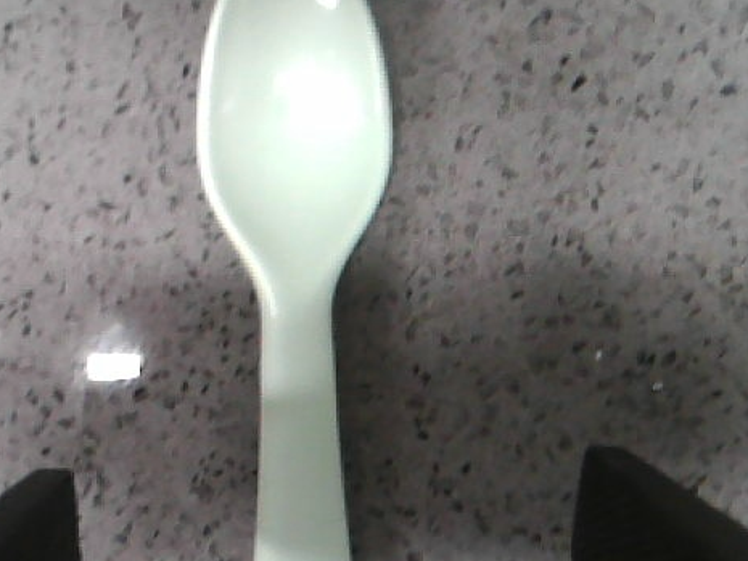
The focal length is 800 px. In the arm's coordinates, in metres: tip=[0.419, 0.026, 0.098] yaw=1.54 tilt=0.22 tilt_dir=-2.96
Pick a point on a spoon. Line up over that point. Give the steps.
Spoon: at (293, 87)
Where the gripper would land: (327, 466)
Offset right in the picture ≈ -0.006 m
Offset up in the picture ≈ 0.064 m
Picture right, in the arm's axes = (cos(yaw), sin(yaw)) = (cos(1.54), sin(1.54)) = (0.031, 1.000)
Picture up, in the arm's axes = (-sin(yaw), cos(yaw)) = (-1.000, 0.031)
Move = offset right × picture right + offset up × picture up = -0.006 × (0.031, 1.000) + 0.064 × (-1.000, 0.031) = (-0.064, -0.004) m
Target = tip + move = (0.419, 0.026) + (-0.064, -0.004) = (0.355, 0.022) m
Distance to move = √((-0.064)² + (-0.004)²) = 0.064 m
Lined up already (within 0.02 m)? 0.064 ≥ 0.02, so no
